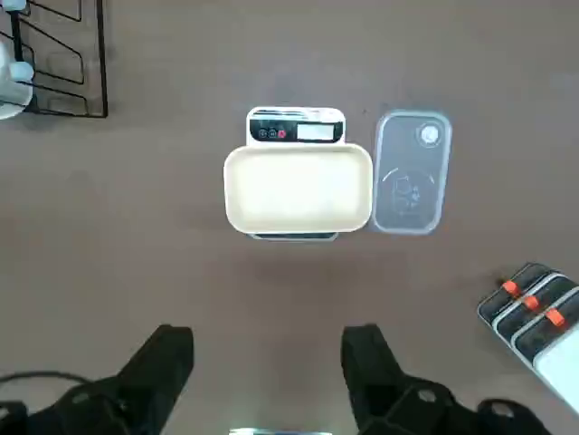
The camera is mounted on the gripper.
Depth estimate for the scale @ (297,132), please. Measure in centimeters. roughly 52.7 centimeters
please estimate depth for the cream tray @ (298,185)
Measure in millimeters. roughly 519 millimeters
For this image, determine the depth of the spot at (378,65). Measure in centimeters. roughly 52.1 centimeters
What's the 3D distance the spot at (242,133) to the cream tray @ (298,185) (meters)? roughly 0.124 meters
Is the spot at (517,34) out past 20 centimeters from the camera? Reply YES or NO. YES
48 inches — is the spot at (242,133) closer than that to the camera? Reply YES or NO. YES
